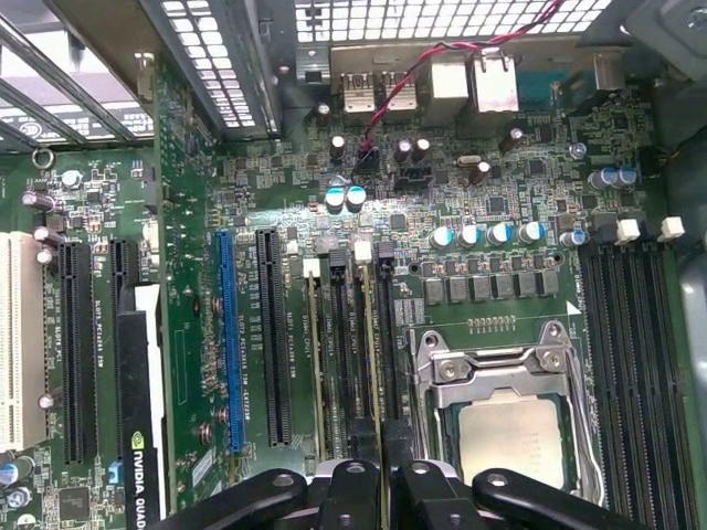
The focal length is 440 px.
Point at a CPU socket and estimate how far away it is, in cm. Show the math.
Pixel: (502, 420)
Edges: (415, 424), (586, 411)
Size in the image = √((586 - 415)² + (424 - 411)²) = 171 px
Physical size ≈ 7.5 cm
Depth = focal length × physical size / size in the image = 440 × 7.5 / 171 = 19.3 cm
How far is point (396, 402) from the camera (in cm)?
18.6
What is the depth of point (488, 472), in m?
0.111
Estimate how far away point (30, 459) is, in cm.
17.9
